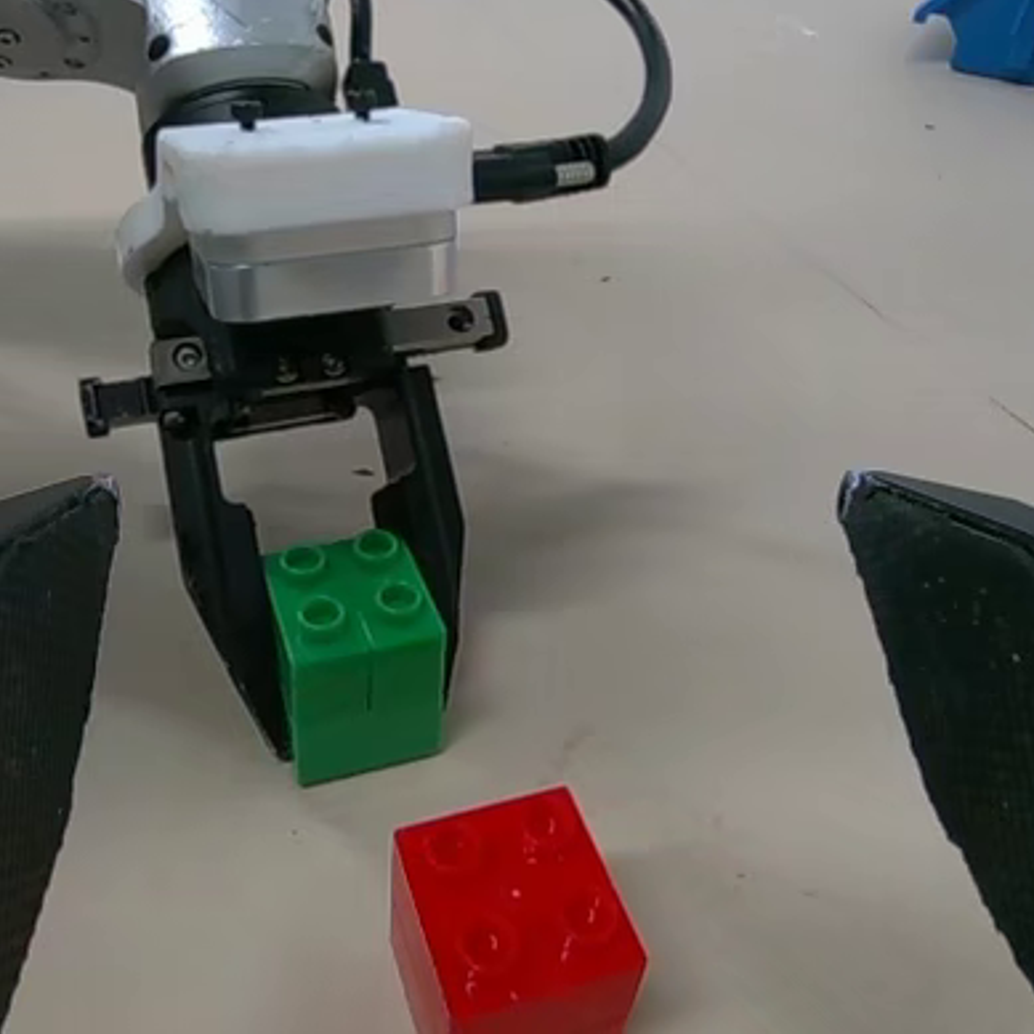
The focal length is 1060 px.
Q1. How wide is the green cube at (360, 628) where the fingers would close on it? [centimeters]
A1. It measures about 2.9 centimeters.

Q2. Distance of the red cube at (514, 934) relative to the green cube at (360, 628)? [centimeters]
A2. 6.1 centimeters or so.

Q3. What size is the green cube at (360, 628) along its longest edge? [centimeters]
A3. 4.6 centimeters end to end.

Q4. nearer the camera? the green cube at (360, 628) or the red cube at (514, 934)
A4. The red cube is closest.

